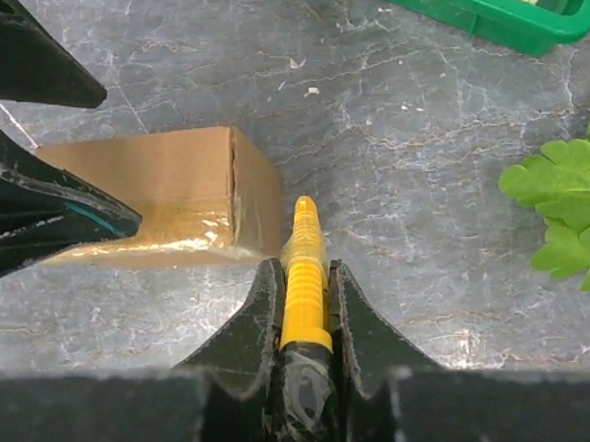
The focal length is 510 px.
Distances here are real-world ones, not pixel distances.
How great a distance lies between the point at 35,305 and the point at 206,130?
8.43 inches

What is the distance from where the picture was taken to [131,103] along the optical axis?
384mm

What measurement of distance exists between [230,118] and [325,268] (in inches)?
10.10

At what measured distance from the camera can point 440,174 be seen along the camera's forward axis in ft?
1.09

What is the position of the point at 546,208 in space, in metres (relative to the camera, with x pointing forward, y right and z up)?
(0.278, 0.140, 0.007)

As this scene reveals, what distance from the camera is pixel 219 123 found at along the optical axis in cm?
36.8

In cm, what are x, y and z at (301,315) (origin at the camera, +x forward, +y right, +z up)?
(10.0, 0.1, -1.8)

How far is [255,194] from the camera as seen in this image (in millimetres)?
283

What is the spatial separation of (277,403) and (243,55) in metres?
0.33

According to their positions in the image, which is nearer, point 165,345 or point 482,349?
point 482,349

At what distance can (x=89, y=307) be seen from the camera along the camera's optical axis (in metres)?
0.37

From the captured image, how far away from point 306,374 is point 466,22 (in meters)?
0.31

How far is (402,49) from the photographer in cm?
35.0

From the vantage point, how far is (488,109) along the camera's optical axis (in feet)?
1.09

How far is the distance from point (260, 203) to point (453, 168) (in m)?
0.13

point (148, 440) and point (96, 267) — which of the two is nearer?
point (148, 440)

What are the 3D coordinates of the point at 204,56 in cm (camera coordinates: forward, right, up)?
(37.8, -6.6, 12.1)

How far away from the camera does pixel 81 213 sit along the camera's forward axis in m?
0.20

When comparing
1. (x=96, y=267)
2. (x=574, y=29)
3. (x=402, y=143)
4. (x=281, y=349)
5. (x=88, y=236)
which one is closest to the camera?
(x=281, y=349)

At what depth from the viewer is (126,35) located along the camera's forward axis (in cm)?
39.4

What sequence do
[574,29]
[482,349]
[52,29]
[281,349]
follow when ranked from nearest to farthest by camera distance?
1. [281,349]
2. [574,29]
3. [482,349]
4. [52,29]

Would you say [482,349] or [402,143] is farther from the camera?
[402,143]

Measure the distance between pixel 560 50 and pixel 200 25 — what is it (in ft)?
0.83
